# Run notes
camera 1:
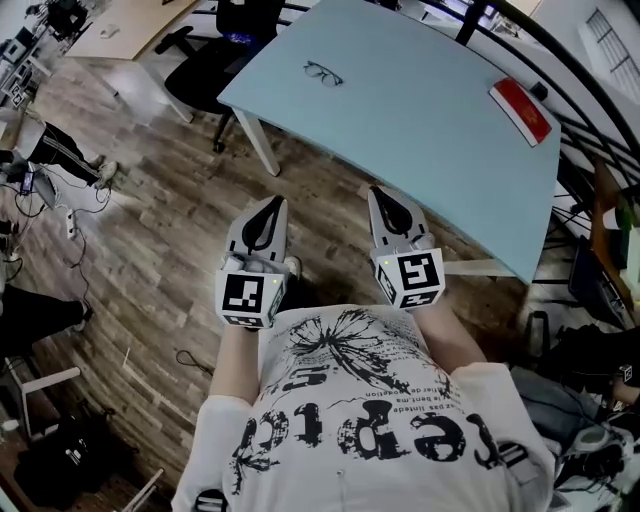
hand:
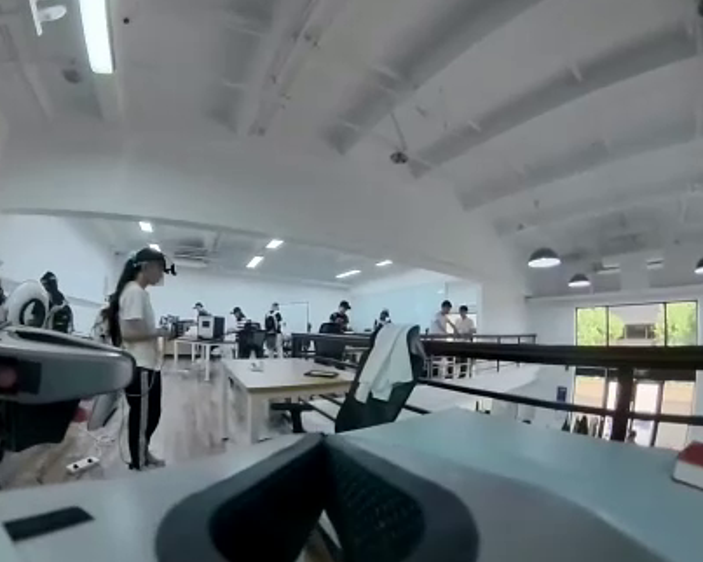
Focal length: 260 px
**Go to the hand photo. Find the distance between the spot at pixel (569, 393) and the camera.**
462 cm.

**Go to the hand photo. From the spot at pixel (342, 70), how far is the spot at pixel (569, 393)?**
710 cm.

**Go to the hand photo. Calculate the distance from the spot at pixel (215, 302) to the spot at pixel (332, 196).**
344 cm.

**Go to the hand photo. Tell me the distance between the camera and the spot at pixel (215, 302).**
517 cm.

